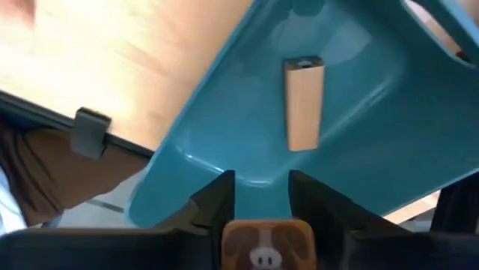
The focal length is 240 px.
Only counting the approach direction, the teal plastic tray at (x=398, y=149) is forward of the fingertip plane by 2 in.
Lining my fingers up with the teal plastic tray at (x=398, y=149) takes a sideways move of 4 in right.
